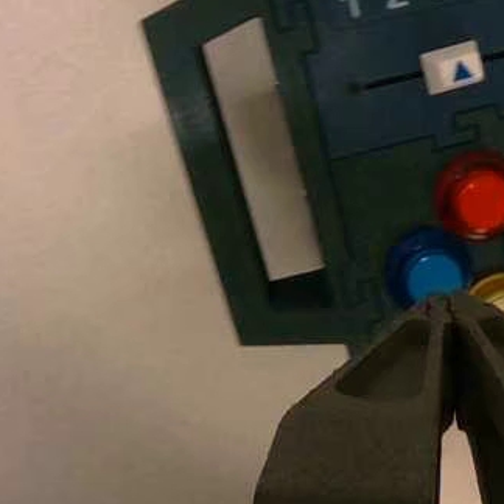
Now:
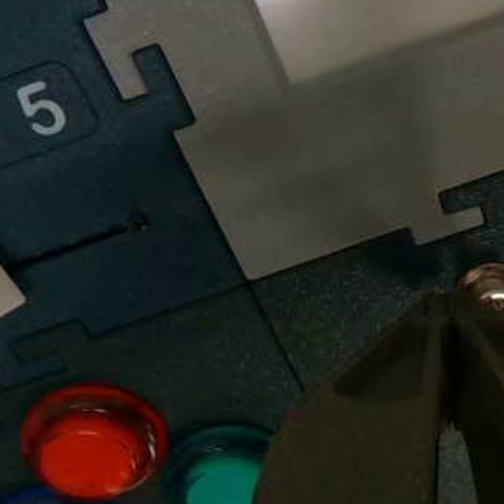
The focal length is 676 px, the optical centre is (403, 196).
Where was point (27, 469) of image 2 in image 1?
[434, 210]
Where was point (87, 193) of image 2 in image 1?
out of view
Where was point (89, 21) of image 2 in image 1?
out of view
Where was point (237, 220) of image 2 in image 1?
out of view
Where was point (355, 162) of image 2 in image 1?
out of view
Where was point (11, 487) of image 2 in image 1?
[413, 229]
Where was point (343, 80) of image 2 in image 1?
out of view
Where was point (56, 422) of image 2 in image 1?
[470, 171]
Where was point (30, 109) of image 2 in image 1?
out of view
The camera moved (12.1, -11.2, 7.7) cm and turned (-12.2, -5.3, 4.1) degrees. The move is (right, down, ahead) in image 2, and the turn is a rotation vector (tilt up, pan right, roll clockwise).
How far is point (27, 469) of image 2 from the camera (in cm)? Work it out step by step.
Same point in image 1: (434, 210)
Lens distortion: too large to triangulate
Depth by eye ≈ 16.1 cm
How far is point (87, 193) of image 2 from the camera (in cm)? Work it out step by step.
Same point in image 1: out of view, so can't triangulate
Depth by eye ≈ 13.4 cm
